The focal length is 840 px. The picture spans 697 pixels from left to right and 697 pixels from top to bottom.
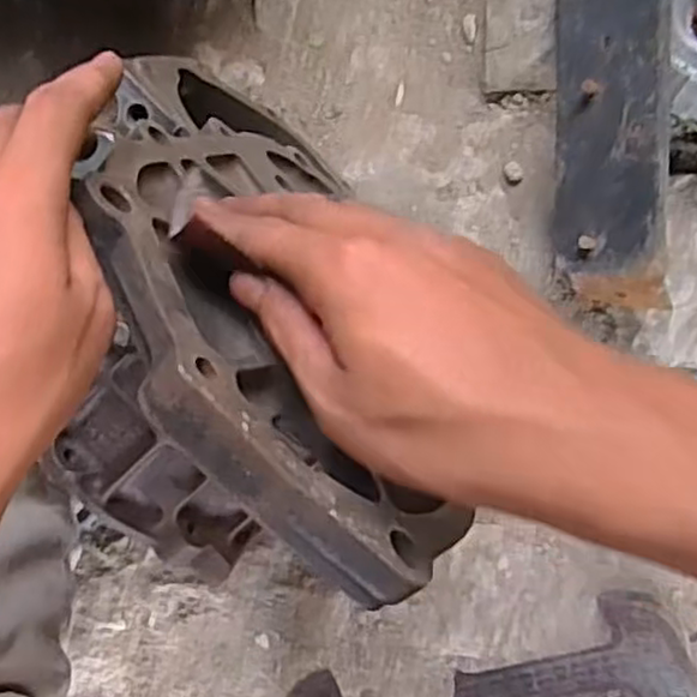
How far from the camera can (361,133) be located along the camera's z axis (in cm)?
62.5

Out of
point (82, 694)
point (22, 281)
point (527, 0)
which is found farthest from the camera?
point (82, 694)

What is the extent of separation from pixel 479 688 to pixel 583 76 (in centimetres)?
43.8

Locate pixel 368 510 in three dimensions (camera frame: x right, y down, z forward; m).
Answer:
(0.006, 0.048, 0.252)

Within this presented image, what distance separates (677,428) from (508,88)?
0.451 m

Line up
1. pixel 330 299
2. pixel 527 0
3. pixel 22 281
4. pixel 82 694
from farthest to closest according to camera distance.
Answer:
pixel 82 694, pixel 527 0, pixel 330 299, pixel 22 281

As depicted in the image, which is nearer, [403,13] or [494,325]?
[494,325]

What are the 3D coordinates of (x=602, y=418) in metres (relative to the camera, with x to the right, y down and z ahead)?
(0.062, 0.017, 0.212)

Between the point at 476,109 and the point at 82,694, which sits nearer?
the point at 476,109

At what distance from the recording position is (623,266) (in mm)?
585

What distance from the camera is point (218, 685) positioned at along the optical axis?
28.46 inches

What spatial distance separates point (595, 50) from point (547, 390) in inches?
16.87

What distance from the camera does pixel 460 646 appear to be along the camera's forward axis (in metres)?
0.692

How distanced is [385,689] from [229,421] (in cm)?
54.3

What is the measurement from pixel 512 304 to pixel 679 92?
0.416m

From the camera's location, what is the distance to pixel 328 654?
0.702m

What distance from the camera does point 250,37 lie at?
2.005 feet

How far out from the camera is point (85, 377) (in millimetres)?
231

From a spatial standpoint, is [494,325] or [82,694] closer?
[494,325]

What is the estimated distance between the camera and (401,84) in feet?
2.039

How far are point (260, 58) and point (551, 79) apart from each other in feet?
0.696

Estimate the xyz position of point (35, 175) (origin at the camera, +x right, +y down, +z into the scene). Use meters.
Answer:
(-0.087, -0.048, 0.225)

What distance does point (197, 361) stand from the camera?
0.238m
